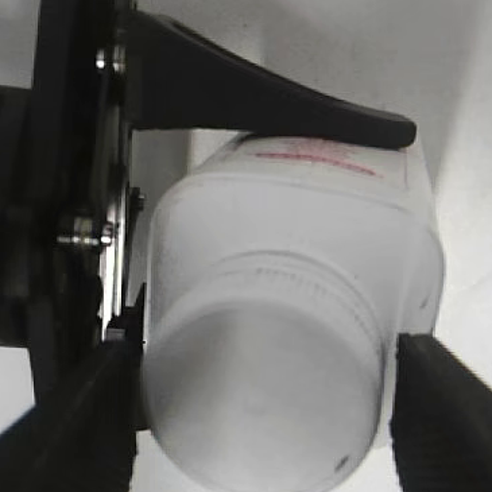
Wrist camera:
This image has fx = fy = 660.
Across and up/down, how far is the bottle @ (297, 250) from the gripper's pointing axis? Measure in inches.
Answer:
right: 0.2; up: 0.9
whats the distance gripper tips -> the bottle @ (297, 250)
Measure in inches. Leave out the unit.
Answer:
1.0
